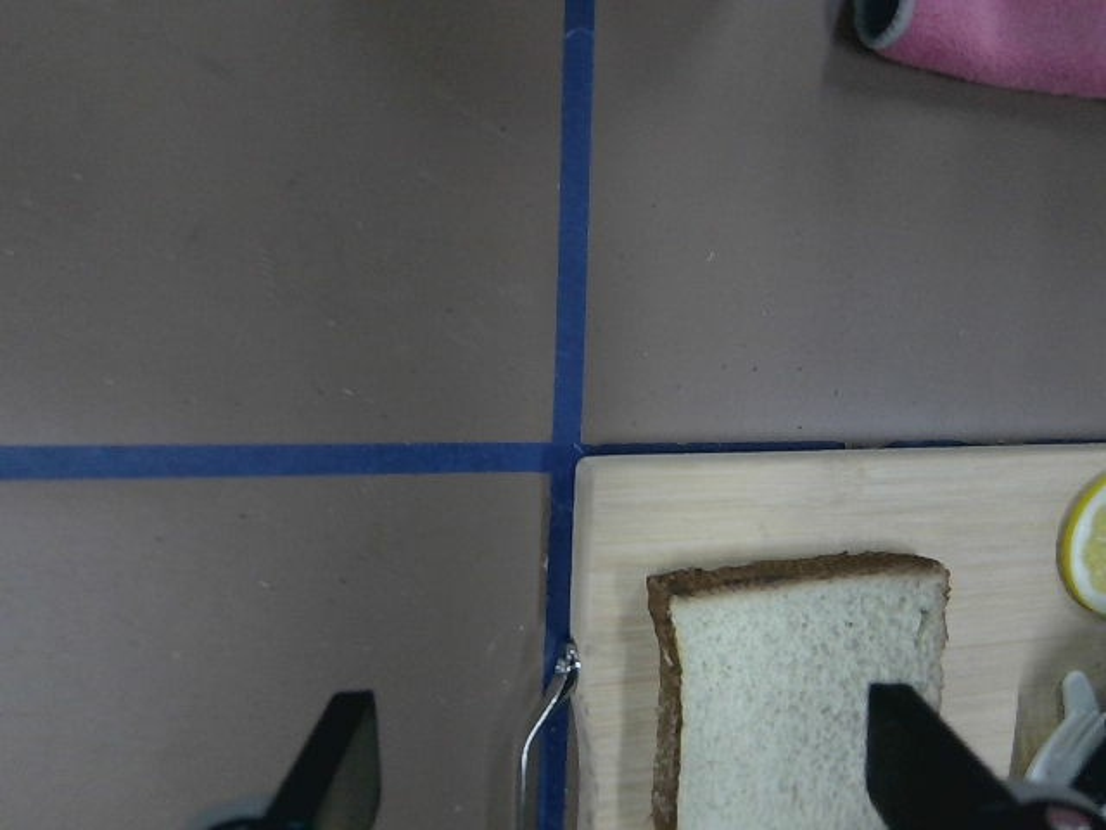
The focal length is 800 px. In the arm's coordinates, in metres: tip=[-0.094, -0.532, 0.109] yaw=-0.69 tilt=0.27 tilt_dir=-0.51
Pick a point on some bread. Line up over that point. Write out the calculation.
Bread: at (773, 647)
Going straight down, the gripper lands at: (509, 573)
Offset right in the picture ≈ 0.081 m
Offset up in the picture ≈ -0.025 m
Picture right, in the arm's axes = (cos(yaw), sin(yaw)) = (cos(-0.69), sin(-0.69)) = (0.771, -0.637)
Picture up, in the arm's axes = (-sin(yaw), cos(yaw)) = (0.637, 0.771)
Move = offset right × picture right + offset up × picture up = 0.081 × (0.771, -0.637) + (-0.025) × (0.637, 0.771) = (0.047, -0.071) m
New position = tip + move = (-0.094, -0.532) + (0.047, -0.071) = (-0.047, -0.603) m
Length of the move = √(0.047² + (-0.071)²) = 0.085 m
Lined up before moving (within 0.02 m)? 0.085 ≥ 0.02, so no
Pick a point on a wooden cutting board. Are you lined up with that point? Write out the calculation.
Wooden cutting board: at (980, 509)
Going straight down, the gripper lands at: (509, 573)
Offset right in the picture ≈ 0.171 m
Offset up in the picture ≈ 0.013 m
Picture right, in the arm's axes = (cos(yaw), sin(yaw)) = (cos(-0.69), sin(-0.69)) = (0.771, -0.637)
Picture up, in the arm's axes = (-sin(yaw), cos(yaw)) = (0.637, 0.771)
Move = offset right × picture right + offset up × picture up = 0.171 × (0.771, -0.637) + 0.013 × (0.637, 0.771) = (0.140, -0.099) m
New position = tip + move = (-0.094, -0.532) + (0.140, -0.099) = (0.046, -0.631) m
Length of the move = √(0.140² + (-0.099)²) = 0.171 m
Lined up (within 0.02 m)? 0.171 ≥ 0.02, so no
